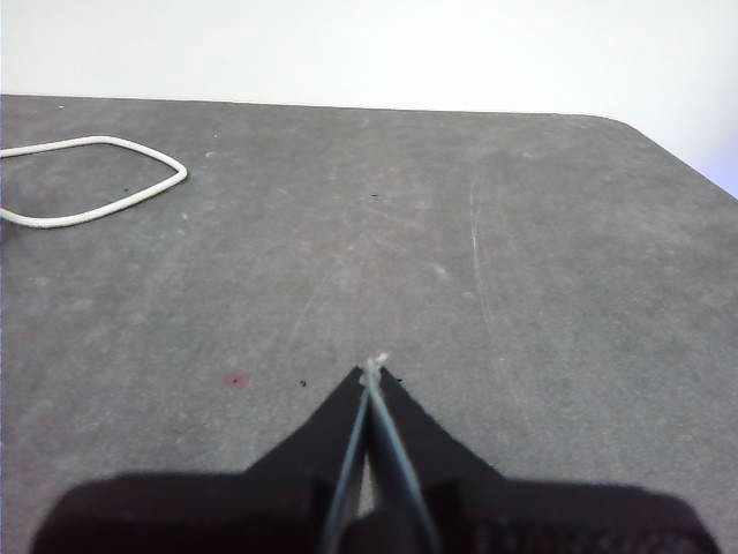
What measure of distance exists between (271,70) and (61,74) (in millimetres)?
271

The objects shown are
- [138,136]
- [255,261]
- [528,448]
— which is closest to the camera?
[528,448]

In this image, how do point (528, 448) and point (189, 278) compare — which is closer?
point (528, 448)

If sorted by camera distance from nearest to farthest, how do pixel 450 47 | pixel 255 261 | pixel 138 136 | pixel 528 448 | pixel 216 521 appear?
pixel 216 521
pixel 528 448
pixel 255 261
pixel 138 136
pixel 450 47

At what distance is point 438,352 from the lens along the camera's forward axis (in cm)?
31.5

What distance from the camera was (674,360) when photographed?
32.2 centimetres

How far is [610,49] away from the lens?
0.715m

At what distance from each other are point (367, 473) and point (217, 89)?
0.621 metres

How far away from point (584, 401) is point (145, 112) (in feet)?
1.998

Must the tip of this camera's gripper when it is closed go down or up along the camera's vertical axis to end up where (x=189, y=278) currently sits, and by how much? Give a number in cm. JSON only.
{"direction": "up", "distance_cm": 2.4}

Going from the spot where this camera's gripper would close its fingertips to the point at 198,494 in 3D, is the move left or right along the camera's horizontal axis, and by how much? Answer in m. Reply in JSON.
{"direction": "left", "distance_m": 0.019}

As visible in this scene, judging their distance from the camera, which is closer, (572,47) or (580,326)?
(580,326)

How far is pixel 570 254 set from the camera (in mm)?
423

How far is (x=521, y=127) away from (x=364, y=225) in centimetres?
36.4

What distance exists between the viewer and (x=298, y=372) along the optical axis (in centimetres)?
29.3

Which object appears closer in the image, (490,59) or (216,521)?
(216,521)

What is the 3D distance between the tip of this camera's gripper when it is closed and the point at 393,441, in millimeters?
42

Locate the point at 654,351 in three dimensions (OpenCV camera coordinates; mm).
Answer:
(173, 48, 328)

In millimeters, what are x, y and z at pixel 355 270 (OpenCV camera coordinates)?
(-17, -3, 384)

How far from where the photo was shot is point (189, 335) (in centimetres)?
31.3

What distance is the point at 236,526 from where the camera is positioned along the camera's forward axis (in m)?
0.053

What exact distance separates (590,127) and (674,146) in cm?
18.8

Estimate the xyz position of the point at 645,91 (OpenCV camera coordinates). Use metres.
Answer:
(0.385, -0.266, 0.755)

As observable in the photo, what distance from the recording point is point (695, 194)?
542 millimetres

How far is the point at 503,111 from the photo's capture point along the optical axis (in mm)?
759

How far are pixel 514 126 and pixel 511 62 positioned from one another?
0.092m

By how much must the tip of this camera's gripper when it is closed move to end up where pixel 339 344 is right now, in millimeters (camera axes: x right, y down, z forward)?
(-23, 16, 181)
